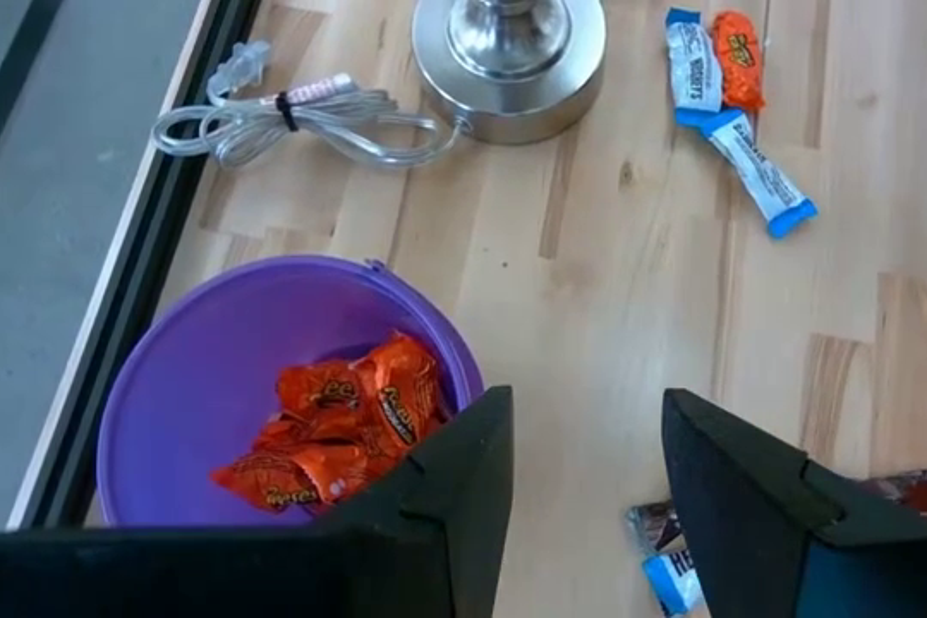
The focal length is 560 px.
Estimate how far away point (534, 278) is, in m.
0.35
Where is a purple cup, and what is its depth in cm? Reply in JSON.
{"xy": [297, 309], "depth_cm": 27.1}
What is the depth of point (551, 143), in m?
0.37
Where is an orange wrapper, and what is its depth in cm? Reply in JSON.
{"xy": [732, 28], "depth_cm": 37.8}
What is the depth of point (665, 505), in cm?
31.3
